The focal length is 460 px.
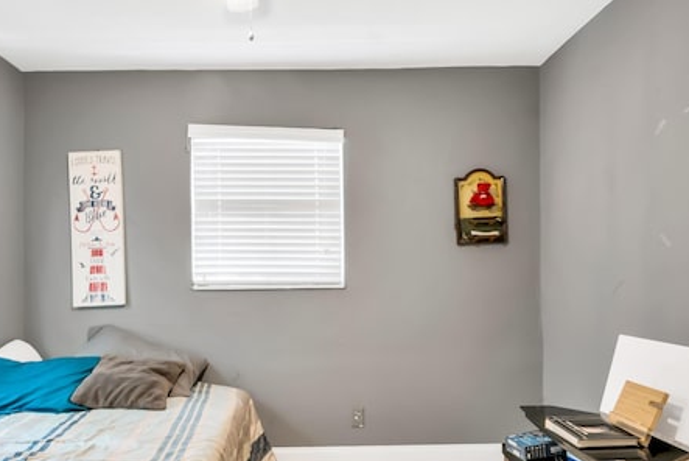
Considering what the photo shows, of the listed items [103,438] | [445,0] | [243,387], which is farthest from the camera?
[243,387]

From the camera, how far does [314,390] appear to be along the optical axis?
9.43 ft

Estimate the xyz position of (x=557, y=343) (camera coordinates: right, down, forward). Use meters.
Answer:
(1.28, 0.69, 2.82)

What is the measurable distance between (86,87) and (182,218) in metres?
1.05

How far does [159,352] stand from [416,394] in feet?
5.39

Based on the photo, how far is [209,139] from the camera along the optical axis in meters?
2.94

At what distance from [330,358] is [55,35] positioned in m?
2.44

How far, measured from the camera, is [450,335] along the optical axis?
2971mm

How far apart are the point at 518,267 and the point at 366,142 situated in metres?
1.27

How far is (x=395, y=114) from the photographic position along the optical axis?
307 centimetres

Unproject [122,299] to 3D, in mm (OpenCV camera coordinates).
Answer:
(-1422, 444, 2811)

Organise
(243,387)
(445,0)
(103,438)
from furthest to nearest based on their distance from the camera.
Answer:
(243,387)
(445,0)
(103,438)

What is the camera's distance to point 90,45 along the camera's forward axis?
264 centimetres

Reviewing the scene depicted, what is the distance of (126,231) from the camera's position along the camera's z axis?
287 centimetres

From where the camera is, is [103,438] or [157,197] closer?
[103,438]

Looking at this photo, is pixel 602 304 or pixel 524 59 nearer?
pixel 602 304

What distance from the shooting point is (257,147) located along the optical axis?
9.78ft

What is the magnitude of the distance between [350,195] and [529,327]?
1437 millimetres

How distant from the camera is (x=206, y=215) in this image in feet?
9.56

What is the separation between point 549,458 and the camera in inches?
84.8

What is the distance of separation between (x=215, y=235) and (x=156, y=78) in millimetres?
1080

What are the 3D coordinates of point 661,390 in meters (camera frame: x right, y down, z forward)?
(1.23, 0.63, 1.83)

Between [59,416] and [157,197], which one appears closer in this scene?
[59,416]
